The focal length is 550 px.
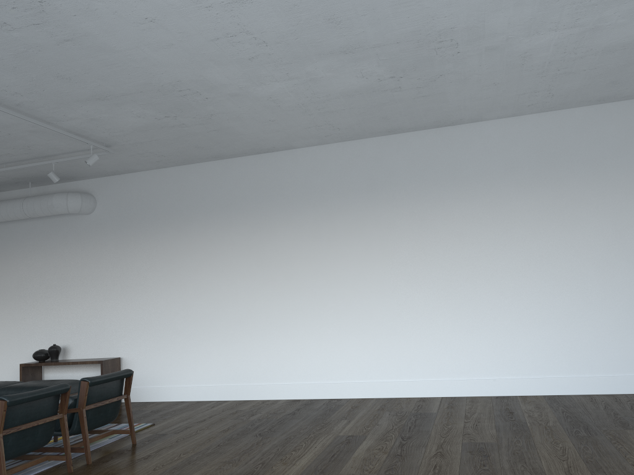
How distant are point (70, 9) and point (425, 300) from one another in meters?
4.75

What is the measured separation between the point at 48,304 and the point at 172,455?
452cm

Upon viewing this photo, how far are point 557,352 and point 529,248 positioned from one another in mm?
1198

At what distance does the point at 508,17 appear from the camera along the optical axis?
4.11 m

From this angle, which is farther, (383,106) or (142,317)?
(142,317)

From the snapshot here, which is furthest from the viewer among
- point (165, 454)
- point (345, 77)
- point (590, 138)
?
point (590, 138)

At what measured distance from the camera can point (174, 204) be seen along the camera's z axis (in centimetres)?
768

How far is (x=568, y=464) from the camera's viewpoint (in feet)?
12.2

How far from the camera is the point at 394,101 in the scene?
225 inches

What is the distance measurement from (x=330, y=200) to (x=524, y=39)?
10.4 feet

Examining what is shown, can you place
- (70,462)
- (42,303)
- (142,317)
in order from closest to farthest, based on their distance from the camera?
(70,462)
(142,317)
(42,303)

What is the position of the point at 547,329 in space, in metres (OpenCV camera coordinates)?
(2.60, 1.04, 6.18)

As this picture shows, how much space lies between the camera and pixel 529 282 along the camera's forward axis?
6.29m

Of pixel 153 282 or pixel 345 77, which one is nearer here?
pixel 345 77

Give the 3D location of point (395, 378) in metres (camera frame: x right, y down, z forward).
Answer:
(0.95, 1.69, 6.61)

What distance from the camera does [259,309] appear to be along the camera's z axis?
7176 millimetres

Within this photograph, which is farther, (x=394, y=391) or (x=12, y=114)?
(x=394, y=391)

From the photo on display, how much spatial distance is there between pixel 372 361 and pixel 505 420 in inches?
76.6

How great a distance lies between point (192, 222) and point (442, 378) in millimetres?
3873

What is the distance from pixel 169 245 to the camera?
7638 mm

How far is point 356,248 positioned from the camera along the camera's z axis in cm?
689

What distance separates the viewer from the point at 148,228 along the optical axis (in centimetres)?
776

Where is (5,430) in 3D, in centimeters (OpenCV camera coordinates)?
(-218, 136, 385)
